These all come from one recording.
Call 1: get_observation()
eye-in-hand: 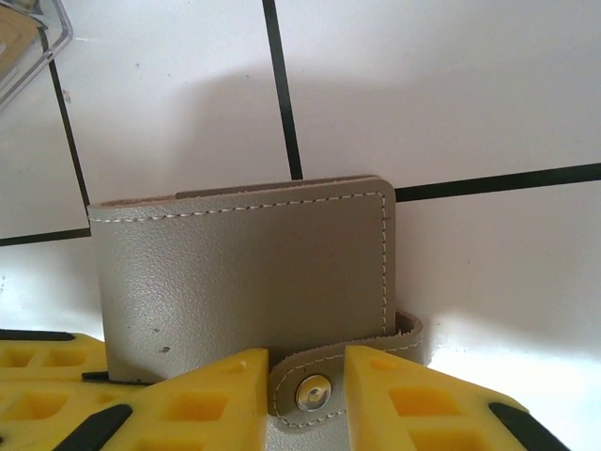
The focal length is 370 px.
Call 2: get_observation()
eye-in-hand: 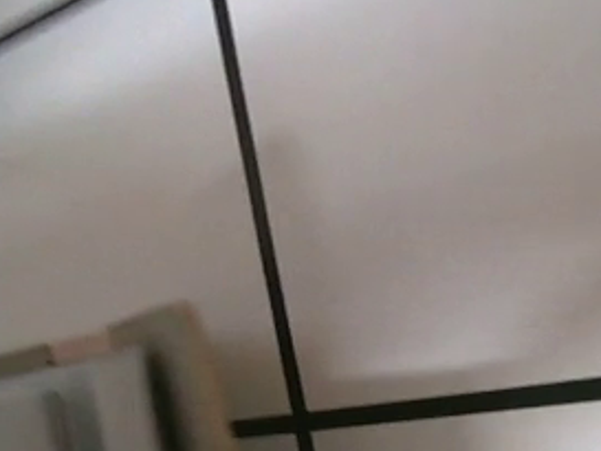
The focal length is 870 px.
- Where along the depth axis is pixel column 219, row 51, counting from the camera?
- approx. 18.0 cm
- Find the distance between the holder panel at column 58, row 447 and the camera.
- approx. 19.4 cm
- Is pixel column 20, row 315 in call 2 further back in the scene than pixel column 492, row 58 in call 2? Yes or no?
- yes
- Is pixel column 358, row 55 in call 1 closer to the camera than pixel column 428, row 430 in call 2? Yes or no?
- yes
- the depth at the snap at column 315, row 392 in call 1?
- approx. 9.1 cm
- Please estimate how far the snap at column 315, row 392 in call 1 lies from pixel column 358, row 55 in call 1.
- approx. 8.9 cm
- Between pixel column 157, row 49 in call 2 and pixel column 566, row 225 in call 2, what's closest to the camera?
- pixel column 566, row 225 in call 2
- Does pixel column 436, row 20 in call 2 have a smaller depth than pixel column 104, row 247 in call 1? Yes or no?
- no
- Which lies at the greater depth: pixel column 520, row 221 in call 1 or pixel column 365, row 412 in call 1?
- pixel column 520, row 221 in call 1
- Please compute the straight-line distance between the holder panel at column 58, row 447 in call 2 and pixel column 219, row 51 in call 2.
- approx. 9.2 cm
